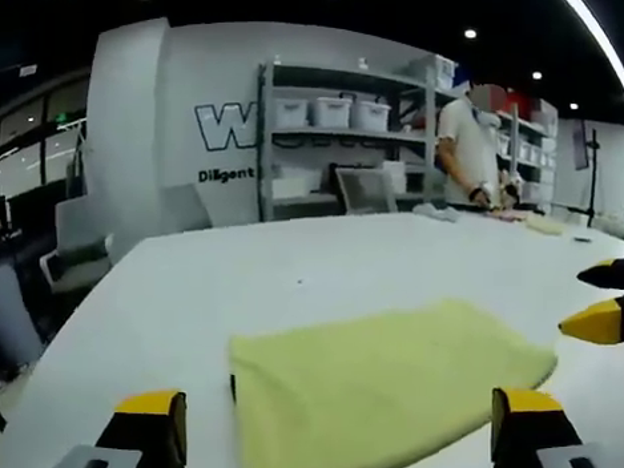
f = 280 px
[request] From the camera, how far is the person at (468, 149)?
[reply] About 1.356 m.
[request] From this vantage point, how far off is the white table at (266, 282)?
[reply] About 0.529 m.
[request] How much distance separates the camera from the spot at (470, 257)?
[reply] About 0.637 m.
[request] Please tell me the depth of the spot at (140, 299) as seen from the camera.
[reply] About 0.462 m.
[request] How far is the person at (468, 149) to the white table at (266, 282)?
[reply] About 1.386 m.
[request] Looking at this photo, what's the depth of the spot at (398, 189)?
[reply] About 2.493 m.
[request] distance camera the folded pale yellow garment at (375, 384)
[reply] About 0.253 m.
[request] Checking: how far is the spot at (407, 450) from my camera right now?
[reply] About 0.168 m.
